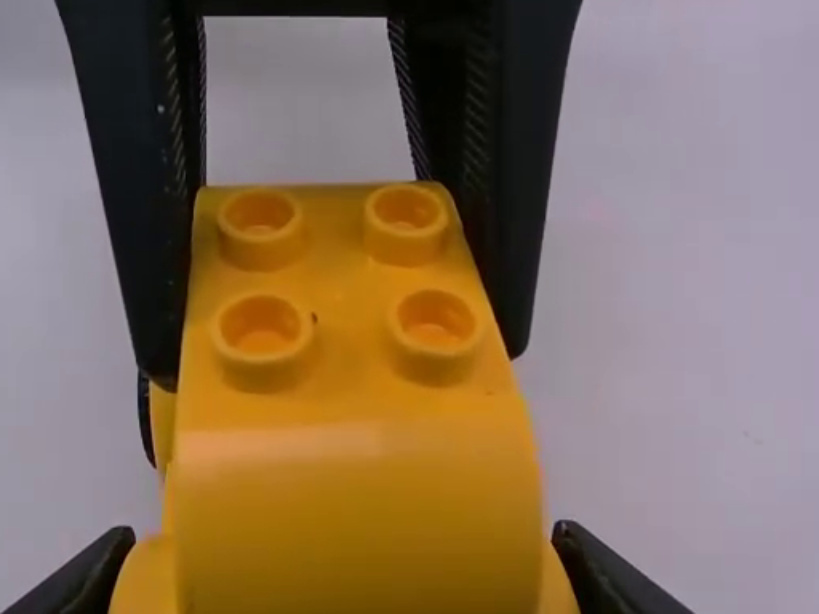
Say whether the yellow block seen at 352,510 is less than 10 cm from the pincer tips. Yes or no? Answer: Yes
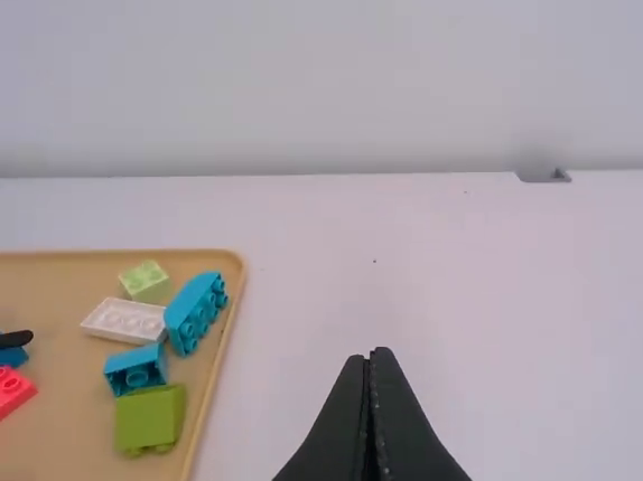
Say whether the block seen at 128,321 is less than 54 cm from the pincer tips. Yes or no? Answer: Yes
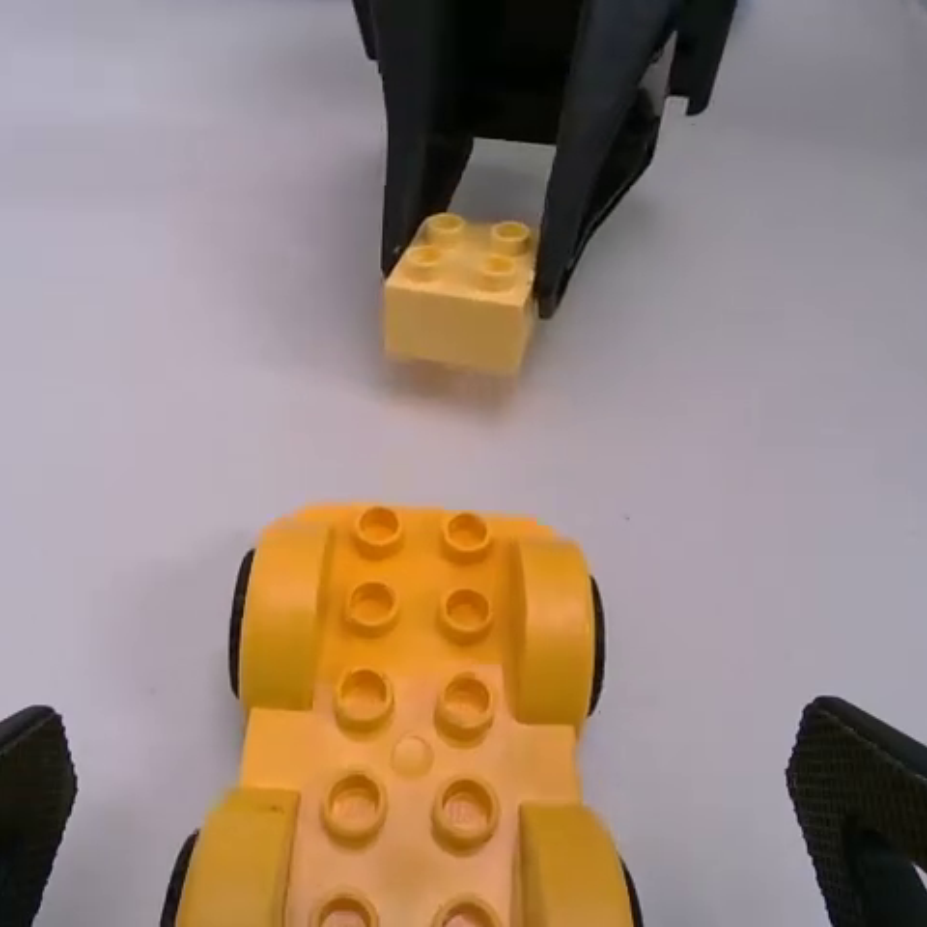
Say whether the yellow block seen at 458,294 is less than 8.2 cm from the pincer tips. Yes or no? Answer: No
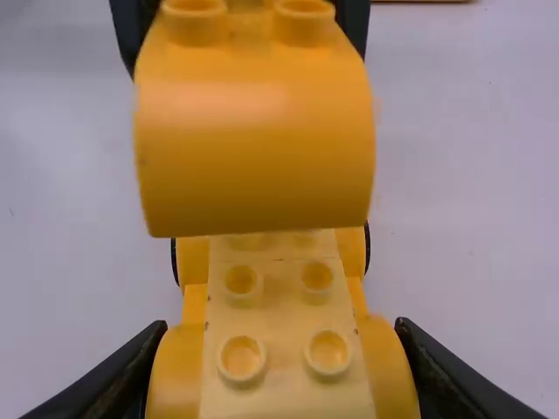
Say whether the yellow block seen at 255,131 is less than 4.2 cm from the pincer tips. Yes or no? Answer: No
